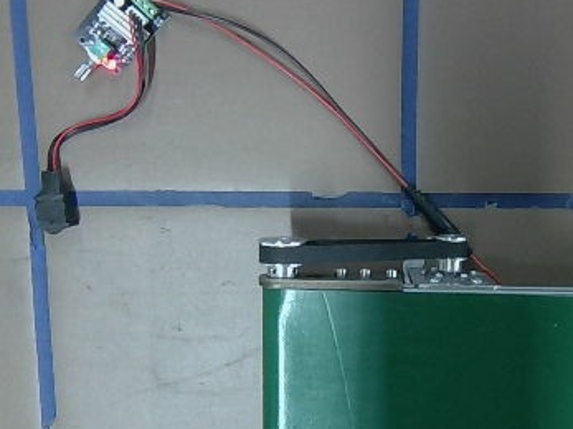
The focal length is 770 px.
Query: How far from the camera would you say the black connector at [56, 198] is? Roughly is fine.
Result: Roughly 0.47 m.
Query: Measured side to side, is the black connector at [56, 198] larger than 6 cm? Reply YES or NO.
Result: NO.
